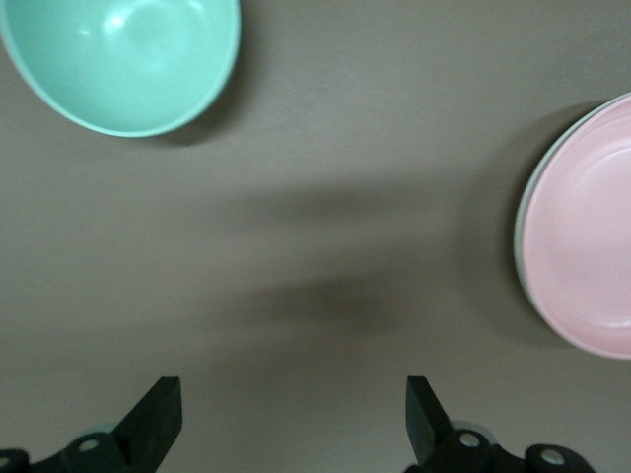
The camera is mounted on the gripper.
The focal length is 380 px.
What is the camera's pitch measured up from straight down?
13°
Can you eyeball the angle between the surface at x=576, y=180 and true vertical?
82°
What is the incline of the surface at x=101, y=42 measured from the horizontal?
21°
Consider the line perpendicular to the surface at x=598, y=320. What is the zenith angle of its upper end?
21°
